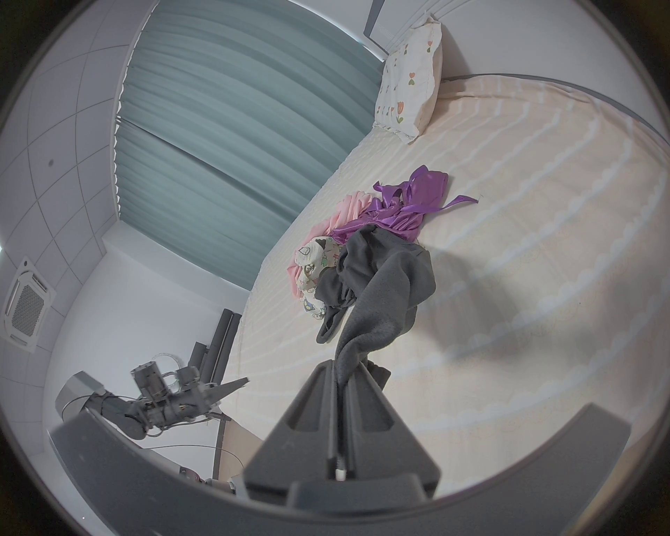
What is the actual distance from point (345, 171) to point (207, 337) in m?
2.966

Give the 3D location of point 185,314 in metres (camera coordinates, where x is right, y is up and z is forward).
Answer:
(-2.302, -0.710, 2.272)

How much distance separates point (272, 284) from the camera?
106.2cm

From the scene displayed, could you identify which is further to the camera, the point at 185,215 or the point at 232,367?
the point at 185,215

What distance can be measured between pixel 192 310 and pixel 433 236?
325.9cm

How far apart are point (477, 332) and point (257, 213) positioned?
6.809 feet

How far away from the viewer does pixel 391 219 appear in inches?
12.70

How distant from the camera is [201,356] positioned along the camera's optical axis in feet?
6.575

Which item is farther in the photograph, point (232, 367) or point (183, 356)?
point (183, 356)

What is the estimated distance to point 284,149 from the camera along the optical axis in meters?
1.351

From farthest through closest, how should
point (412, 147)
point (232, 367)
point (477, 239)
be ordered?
point (232, 367)
point (412, 147)
point (477, 239)

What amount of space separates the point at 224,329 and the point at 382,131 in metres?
3.015

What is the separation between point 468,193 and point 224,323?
121.57 inches

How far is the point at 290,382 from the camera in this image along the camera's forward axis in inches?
16.65

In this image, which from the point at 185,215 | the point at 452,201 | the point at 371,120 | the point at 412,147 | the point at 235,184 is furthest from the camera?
the point at 185,215

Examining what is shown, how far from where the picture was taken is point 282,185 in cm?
160.7

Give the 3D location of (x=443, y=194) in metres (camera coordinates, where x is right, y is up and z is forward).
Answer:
(0.204, 0.138, 0.295)

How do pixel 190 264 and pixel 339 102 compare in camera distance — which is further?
pixel 190 264

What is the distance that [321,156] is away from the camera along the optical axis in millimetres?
1407

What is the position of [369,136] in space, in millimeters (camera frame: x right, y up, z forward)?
(213, 811, 953)

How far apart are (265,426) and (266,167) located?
1799 millimetres

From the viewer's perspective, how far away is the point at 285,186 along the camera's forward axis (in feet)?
5.318

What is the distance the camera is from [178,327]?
6.995ft
